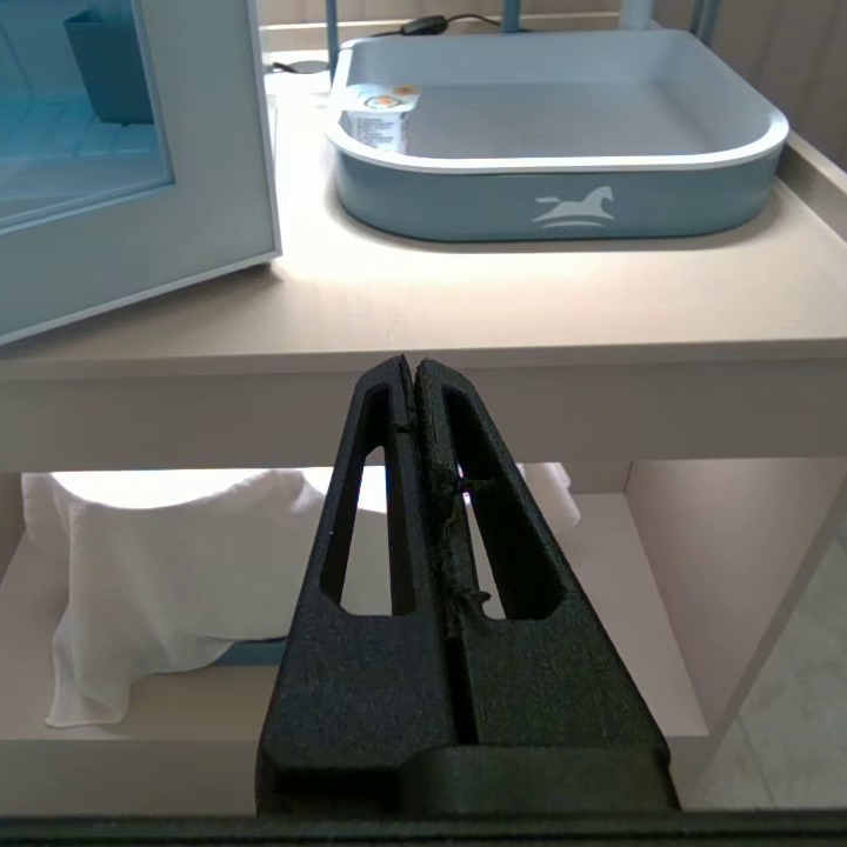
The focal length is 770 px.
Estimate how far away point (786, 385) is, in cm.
47.6
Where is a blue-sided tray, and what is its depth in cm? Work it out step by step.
Pixel: (558, 193)
Endpoints: (332, 142), (787, 129)
Size in pixels = √((787 − 332)² + (142 − 129)²) = 455 px
Physical size ≈ 32.5 cm
Distance = focal length × physical size / size in pixels = 770 × 32.5 / 455 = 55.0 cm
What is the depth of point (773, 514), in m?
0.638
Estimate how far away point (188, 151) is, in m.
0.464
